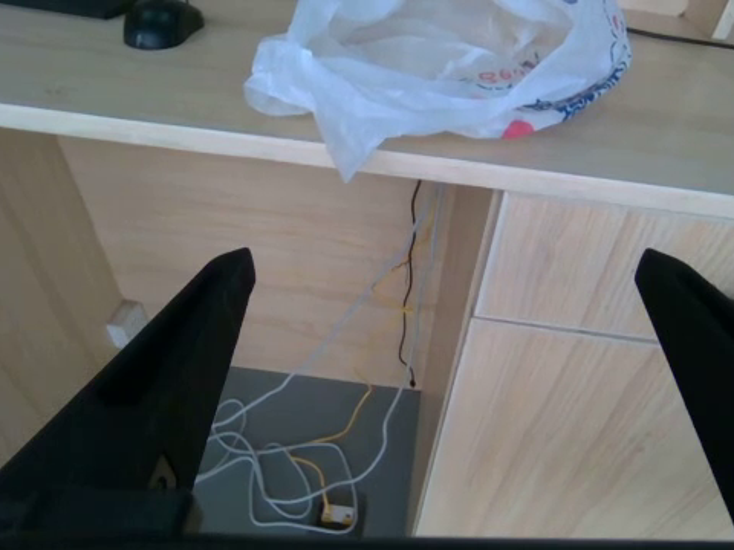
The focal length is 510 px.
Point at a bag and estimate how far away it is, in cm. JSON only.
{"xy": [499, 86], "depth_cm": 36.4}
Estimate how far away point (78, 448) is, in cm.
7.1
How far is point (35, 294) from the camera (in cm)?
93.3
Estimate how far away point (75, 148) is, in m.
0.936
